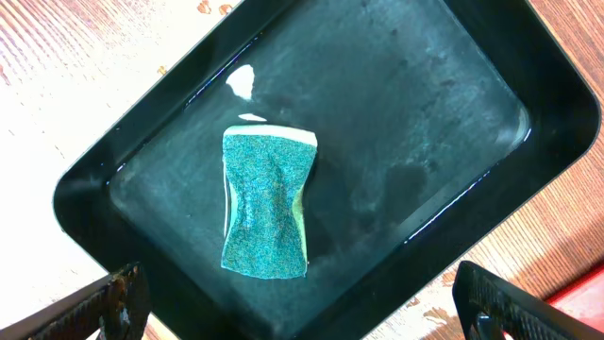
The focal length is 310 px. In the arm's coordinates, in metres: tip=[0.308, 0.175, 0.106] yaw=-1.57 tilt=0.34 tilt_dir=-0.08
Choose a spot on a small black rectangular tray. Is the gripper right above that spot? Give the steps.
Small black rectangular tray: pixel (528, 105)
Going straight down, the gripper lands at: (297, 214)
Offset right in the image ≈ 0.156 m
Offset up in the image ≈ 0.066 m
Image right, in the arm's axes = (cos(yaw), sin(yaw)) = (cos(-1.57), sin(-1.57)) = (0.001, -1.000)
Image up, in the arm's axes = (-sin(yaw), cos(yaw)) = (1.000, 0.001)
Move = offset right * image right + offset up * image up = 0.156 * (0.001, -1.000) + 0.066 * (1.000, 0.001) = (0.066, -0.156) m
Goal = tip + move = (0.308, 0.175) + (0.066, -0.156) = (0.374, 0.019) m
Distance to move = sqrt(0.066^2 + (-0.156)^2) = 0.169 m
Lined up (within 0.02 m)? 0.169 >= 0.02, so no
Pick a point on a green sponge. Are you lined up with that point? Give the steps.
Green sponge: pixel (266, 207)
Going straight down, the gripper lands at: (297, 214)
Offset right in the image ≈ -0.017 m
Offset up in the image ≈ 0.005 m
Image right, in the arm's axes = (cos(yaw), sin(yaw)) = (cos(-1.57), sin(-1.57)) = (0.001, -1.000)
Image up, in the arm's axes = (-sin(yaw), cos(yaw)) = (1.000, 0.001)
Move = offset right * image right + offset up * image up = -0.017 * (0.001, -1.000) + 0.005 * (1.000, 0.001) = (0.005, 0.017) m
Goal = tip + move = (0.308, 0.175) + (0.005, 0.017) = (0.313, 0.192) m
Distance to move = sqrt(0.005^2 + 0.017^2) = 0.018 m
Lined up (within 0.02 m)? 0.018 < 0.02, so yes
